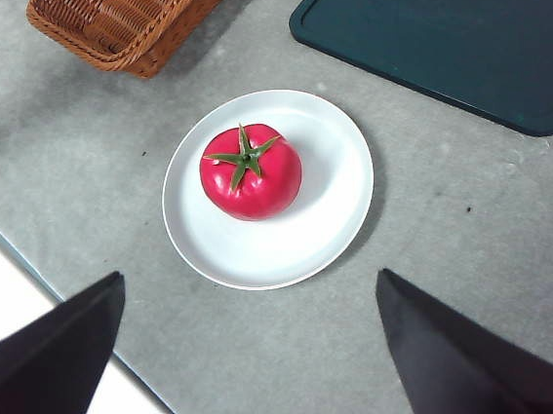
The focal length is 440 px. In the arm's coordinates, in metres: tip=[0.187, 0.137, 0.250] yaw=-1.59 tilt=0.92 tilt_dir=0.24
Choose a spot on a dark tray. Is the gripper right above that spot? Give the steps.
Dark tray: at (454, 23)
Going straight down, the gripper lands at: (352, 370)
Error right in the picture ~ 0.122 m
Error up in the picture ~ 0.283 m
Picture right, in the arm's axes = (cos(yaw), sin(yaw)) = (cos(-1.59), sin(-1.59)) = (-0.019, -1.000)
Picture up, in the arm's axes = (-sin(yaw), cos(yaw)) = (1.000, -0.019)
Move = error right * picture right + error up * picture up = 0.122 * (-0.019, -1.000) + 0.283 * (1.000, -0.019) = (0.281, -0.127) m
Goal = tip + move = (0.187, 0.137) + (0.281, -0.127) = (0.468, 0.010) m
Length of the move = sqrt(0.281**2 + (-0.127)**2) = 0.308 m
Lined up (within 0.02 m)? 0.308 >= 0.02, so no
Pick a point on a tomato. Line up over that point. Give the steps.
Tomato: at (250, 168)
Going straight down, the gripper lands at: (352, 370)
Error right in the picture ~ -0.053 m
Error up in the picture ~ 0.133 m
Picture right, in the arm's axes = (cos(yaw), sin(yaw)) = (cos(-1.59), sin(-1.59)) = (-0.019, -1.000)
Picture up, in the arm's axes = (-sin(yaw), cos(yaw)) = (1.000, -0.019)
Move = error right * picture right + error up * picture up = -0.053 * (-0.019, -1.000) + 0.133 * (1.000, -0.019) = (0.134, 0.050) m
Goal = tip + move = (0.187, 0.137) + (0.134, 0.050) = (0.321, 0.187) m
Length of the move = sqrt(0.134**2 + 0.050**2) = 0.143 m
Lined up already (within 0.02 m)? 0.143 >= 0.02, so no
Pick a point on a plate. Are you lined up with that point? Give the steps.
Plate: at (276, 252)
Going straight down, the gripper lands at: (352, 370)
Error right in the picture ~ -0.051 m
Error up in the picture ~ 0.088 m
Picture right, in the arm's axes = (cos(yaw), sin(yaw)) = (cos(-1.59), sin(-1.59)) = (-0.019, -1.000)
Picture up, in the arm's axes = (-sin(yaw), cos(yaw)) = (1.000, -0.019)
Move = error right * picture right + error up * picture up = -0.051 * (-0.019, -1.000) + 0.088 * (1.000, -0.019) = (0.089, 0.049) m
Goal = tip + move = (0.187, 0.137) + (0.089, 0.049) = (0.276, 0.186) m
Length of the move = sqrt(0.089**2 + 0.049**2) = 0.102 m
Lined up (within 0.02 m)? 0.102 >= 0.02, so no
